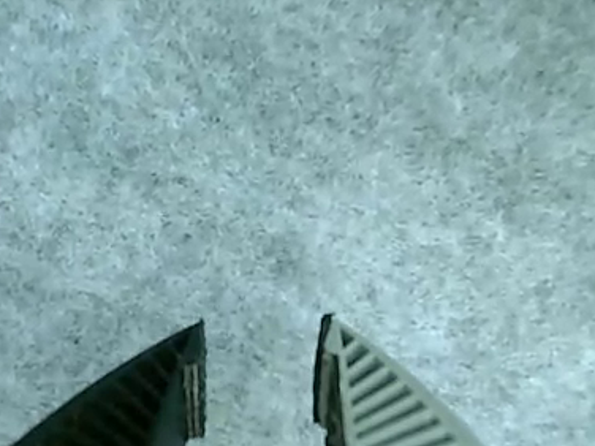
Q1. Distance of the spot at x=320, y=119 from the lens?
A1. 13.5 cm

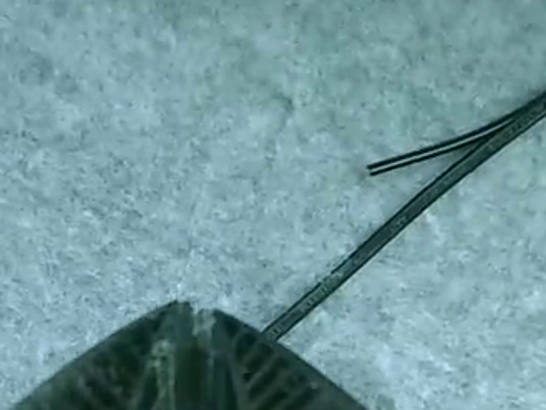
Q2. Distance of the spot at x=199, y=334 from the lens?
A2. 12.3 cm

